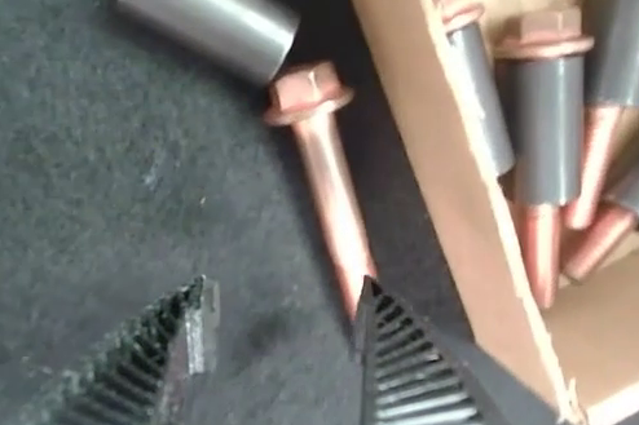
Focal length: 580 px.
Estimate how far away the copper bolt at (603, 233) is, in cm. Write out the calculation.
Physical size ≈ 2.2 cm
Edges: (564, 274), (626, 210)
Size in the image = √((626 − 564)² + (274 − 210)²) = 89 px
Distance = focal length × physical size ÷ size in the image = 580 × 2.2 ÷ 89 = 14.3 cm
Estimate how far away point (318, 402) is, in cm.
15.8
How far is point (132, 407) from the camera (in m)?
0.093
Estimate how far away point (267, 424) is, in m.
0.156
